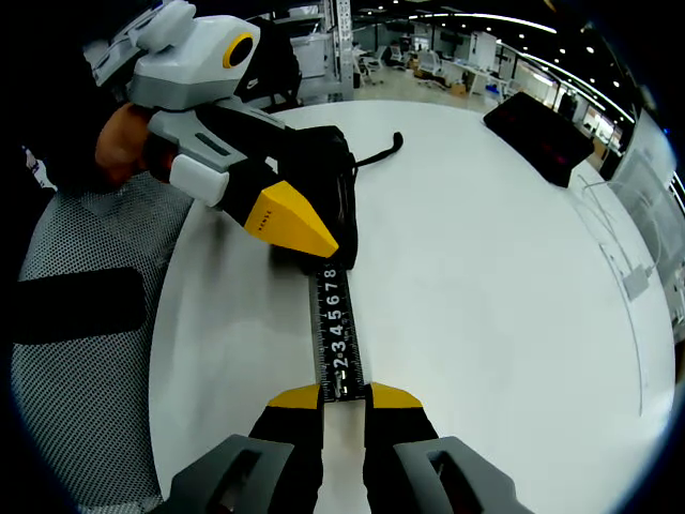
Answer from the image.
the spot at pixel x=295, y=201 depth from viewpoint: 12 cm.
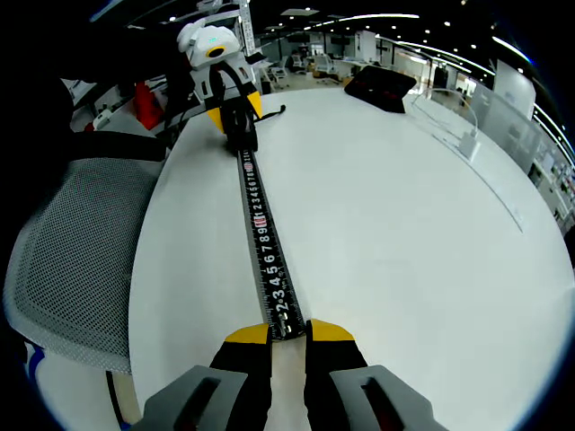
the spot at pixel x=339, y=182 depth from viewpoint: 20 cm.
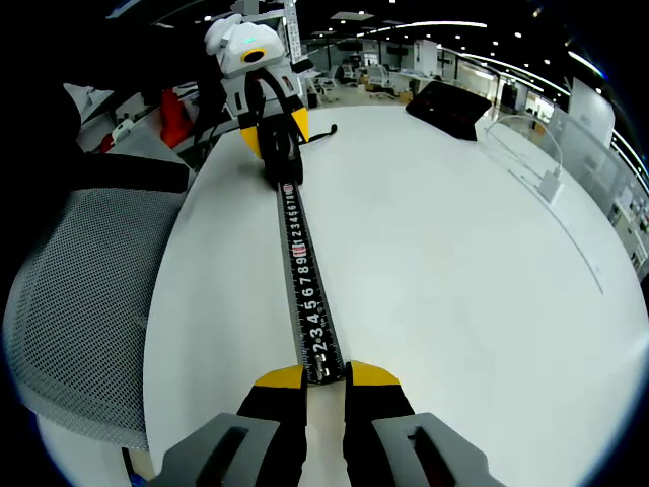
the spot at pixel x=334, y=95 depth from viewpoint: 299 cm.
